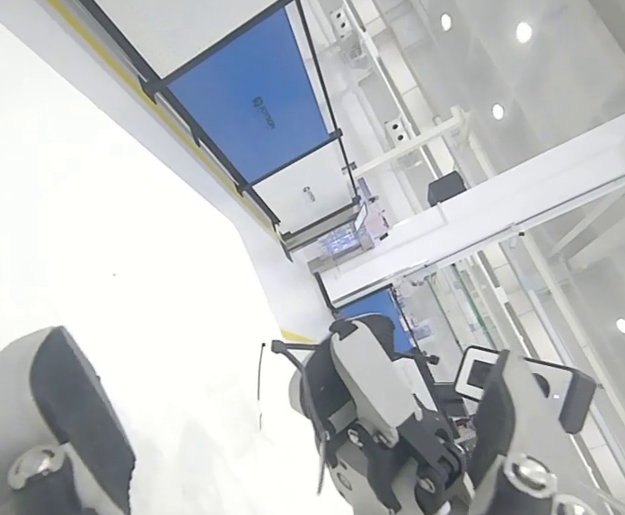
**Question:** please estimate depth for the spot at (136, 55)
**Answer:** approximately 204 cm

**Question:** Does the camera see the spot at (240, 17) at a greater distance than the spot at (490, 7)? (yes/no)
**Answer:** no

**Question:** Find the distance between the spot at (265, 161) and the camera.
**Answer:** approximately 285 cm

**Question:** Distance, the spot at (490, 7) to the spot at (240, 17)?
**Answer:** approximately 299 cm

